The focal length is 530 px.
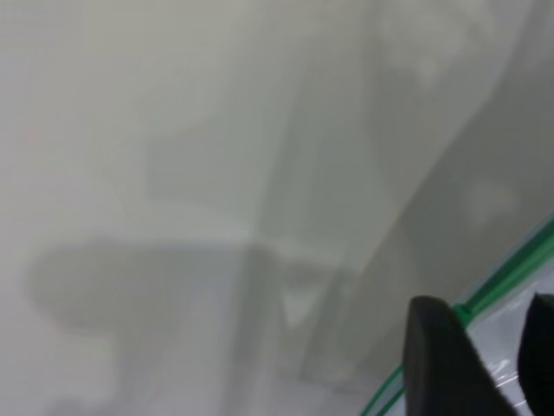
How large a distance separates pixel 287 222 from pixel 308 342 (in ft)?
0.17

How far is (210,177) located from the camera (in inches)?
8.45

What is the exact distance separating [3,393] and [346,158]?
0.522 feet

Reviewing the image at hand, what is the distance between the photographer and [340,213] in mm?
227

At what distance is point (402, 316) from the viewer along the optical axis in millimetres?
228

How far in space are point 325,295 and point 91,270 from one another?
9.4 cm

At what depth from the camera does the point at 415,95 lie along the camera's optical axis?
9.22 inches

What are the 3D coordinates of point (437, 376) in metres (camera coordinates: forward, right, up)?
(0.091, 0.026, -0.028)

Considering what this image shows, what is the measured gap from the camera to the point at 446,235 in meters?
0.24

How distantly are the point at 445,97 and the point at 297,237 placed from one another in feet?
0.30

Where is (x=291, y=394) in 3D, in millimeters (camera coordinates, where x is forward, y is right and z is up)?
(214, 3, -73)

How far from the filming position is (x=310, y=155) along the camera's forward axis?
225 millimetres

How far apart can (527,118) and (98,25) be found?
0.19 m

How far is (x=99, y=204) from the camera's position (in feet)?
0.67

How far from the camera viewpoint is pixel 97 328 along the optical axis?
202mm

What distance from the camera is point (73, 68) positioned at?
0.671 ft

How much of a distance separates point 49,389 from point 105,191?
0.07 m

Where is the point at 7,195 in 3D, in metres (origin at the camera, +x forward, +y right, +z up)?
(0.195, -0.100, 0.007)
